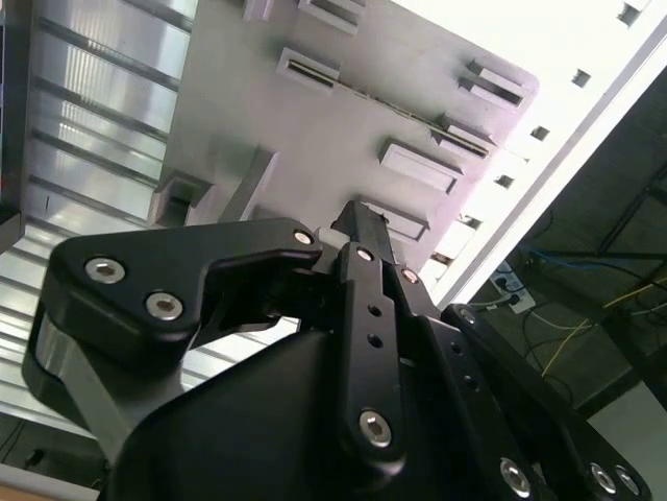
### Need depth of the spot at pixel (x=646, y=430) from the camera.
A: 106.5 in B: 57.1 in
B

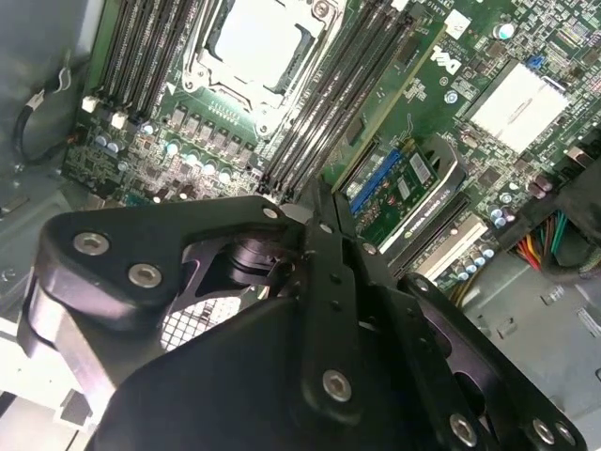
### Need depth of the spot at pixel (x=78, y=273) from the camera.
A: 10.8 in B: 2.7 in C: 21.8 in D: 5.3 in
B

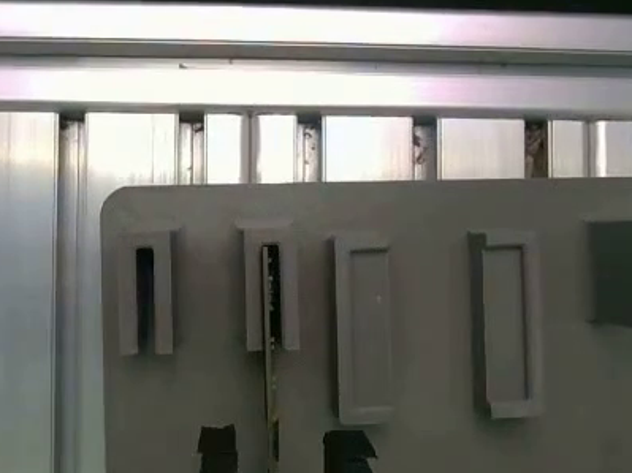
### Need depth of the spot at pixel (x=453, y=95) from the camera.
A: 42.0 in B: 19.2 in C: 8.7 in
C

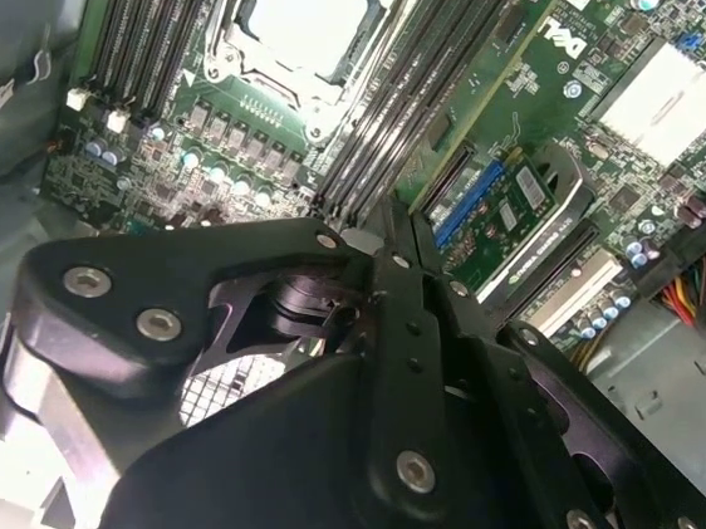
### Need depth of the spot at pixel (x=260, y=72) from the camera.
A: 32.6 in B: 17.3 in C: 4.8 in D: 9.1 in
D

